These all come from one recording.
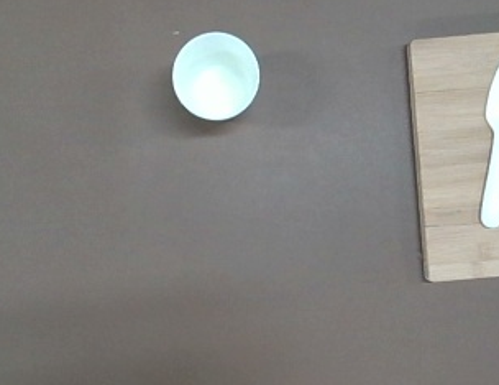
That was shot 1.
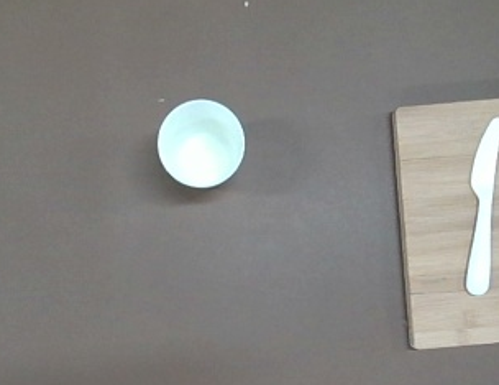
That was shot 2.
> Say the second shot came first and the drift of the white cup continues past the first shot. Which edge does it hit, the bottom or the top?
the top
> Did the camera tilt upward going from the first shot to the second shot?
yes
